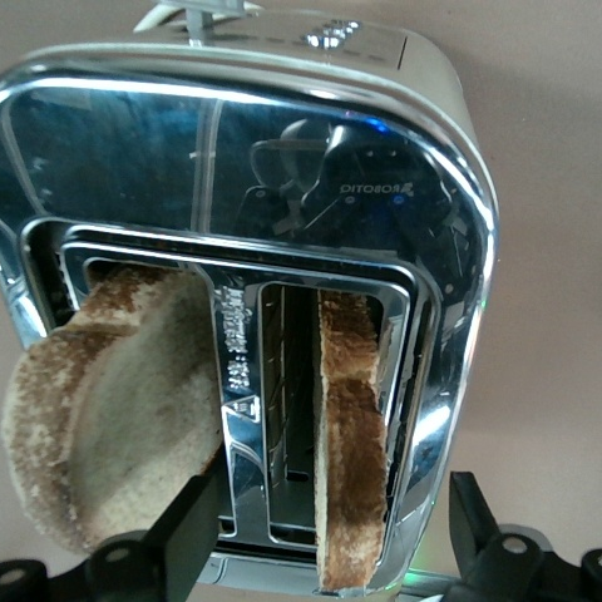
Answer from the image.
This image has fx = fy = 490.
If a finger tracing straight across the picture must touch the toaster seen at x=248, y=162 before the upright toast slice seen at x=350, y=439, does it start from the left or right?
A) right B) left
B
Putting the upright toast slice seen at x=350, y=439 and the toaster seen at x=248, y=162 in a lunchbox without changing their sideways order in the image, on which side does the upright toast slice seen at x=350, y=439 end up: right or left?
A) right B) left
A
